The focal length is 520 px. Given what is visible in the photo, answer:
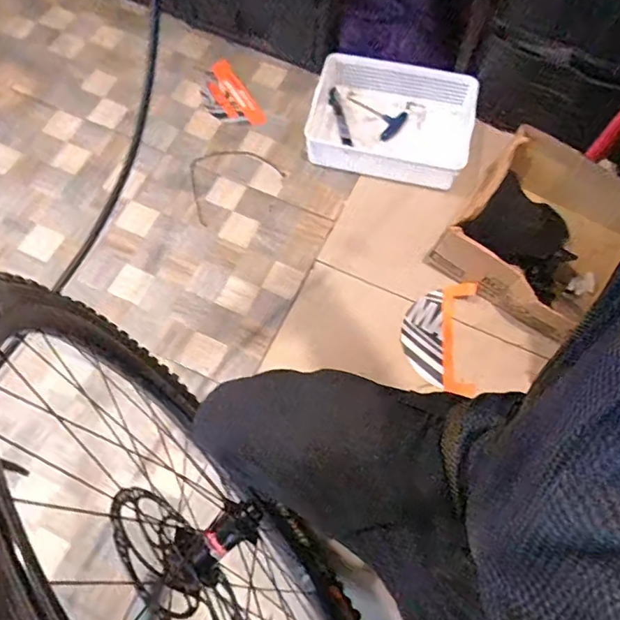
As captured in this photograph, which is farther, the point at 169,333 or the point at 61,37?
the point at 61,37

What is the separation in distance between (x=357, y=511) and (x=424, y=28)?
92.5cm

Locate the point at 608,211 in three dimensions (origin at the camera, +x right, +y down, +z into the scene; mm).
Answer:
(583, -193, 1008)

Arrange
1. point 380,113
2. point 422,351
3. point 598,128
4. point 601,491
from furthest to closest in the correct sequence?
1. point 380,113
2. point 598,128
3. point 422,351
4. point 601,491

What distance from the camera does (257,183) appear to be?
1093 millimetres

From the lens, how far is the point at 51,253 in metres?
1.02

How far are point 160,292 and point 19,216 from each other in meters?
0.34

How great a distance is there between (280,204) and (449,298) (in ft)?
1.29

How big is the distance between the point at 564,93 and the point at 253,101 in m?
0.65

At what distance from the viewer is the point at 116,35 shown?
1250 mm

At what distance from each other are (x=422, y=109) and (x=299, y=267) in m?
0.49

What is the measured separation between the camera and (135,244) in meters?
1.03

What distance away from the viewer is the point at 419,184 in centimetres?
108.5

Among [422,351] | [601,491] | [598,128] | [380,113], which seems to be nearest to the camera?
[601,491]

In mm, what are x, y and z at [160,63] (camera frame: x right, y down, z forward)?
(-340, -561, 1198)

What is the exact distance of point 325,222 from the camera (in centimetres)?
105.5

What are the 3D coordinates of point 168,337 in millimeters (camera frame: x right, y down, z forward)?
(-264, 52, 965)

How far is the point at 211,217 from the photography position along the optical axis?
1060 mm

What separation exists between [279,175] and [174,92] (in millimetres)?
332

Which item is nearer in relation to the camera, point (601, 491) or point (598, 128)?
point (601, 491)

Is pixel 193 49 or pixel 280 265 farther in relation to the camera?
pixel 193 49

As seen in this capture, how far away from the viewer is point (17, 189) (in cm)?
107.7

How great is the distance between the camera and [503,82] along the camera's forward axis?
1.06m
